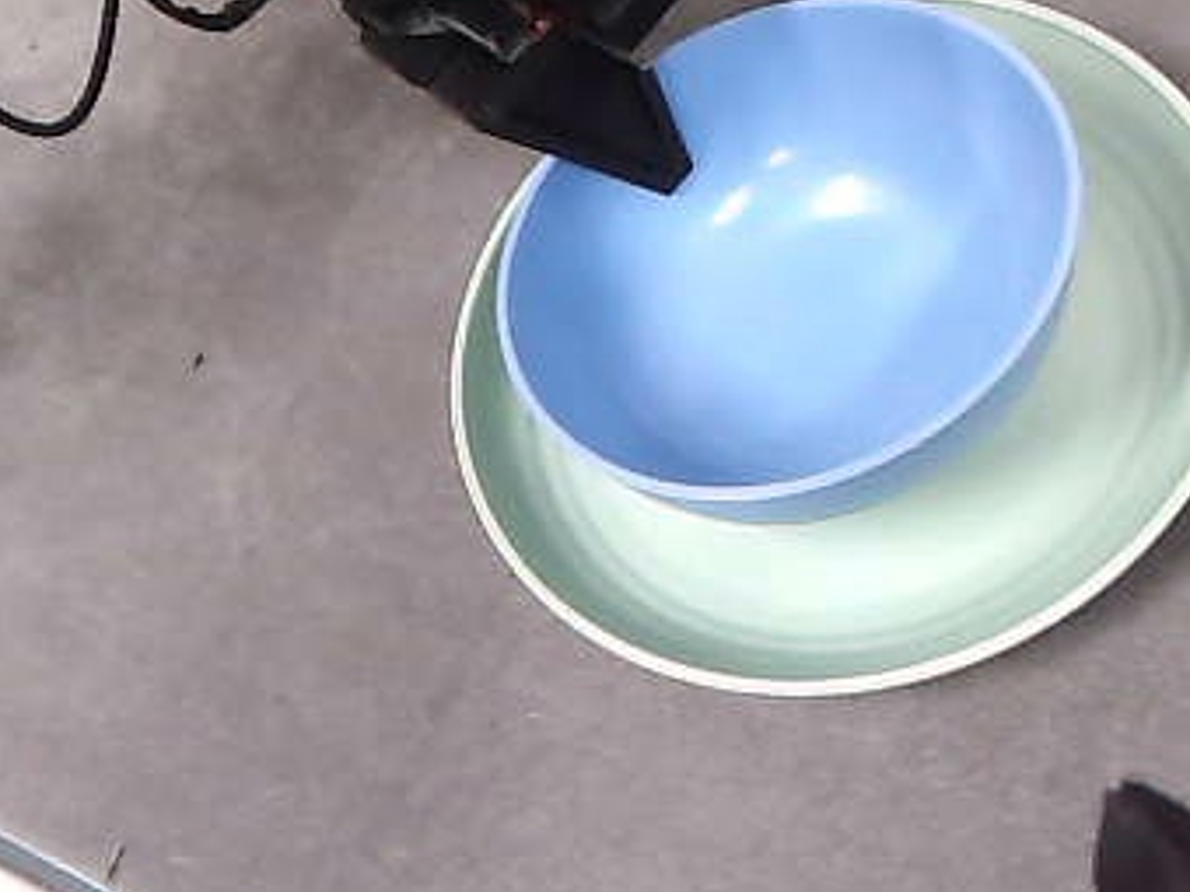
- Give me the width of the bowl at pixel (x=764, y=344), please.
- 13.5 centimetres
